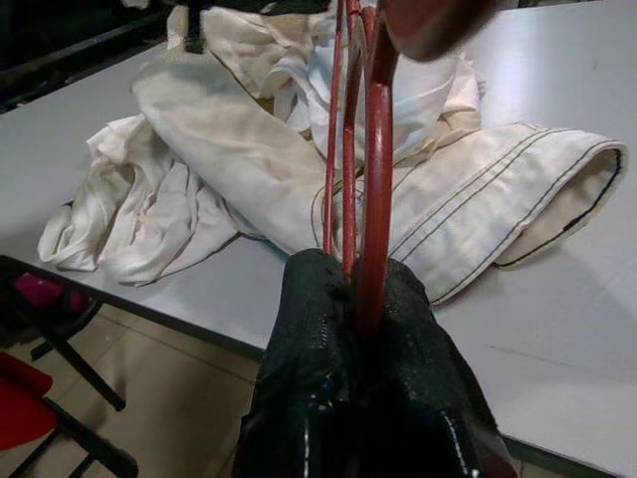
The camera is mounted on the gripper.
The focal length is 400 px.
Between the surface at <173, 193> and the surface at <464, 198>, the one lying at greater depth is the surface at <173, 193>.
In this image, the depth of the surface at <288, 331> is roughly 64 mm.
The estimated depth of the surface at <386, 166> from the camera is 60 mm.
The distance from the surface at <464, 198> to the surface at <288, 331> is 137 mm.
Measured from the camera, the farther of the surface at <315, 234> and the surface at <82, 208> is the surface at <82, 208>.
In camera coordinates, the surface at <582, 333> has a depth of 183 mm.
The segment joining the surface at <582, 333> and the surface at <315, 234> has a length of 132 mm.
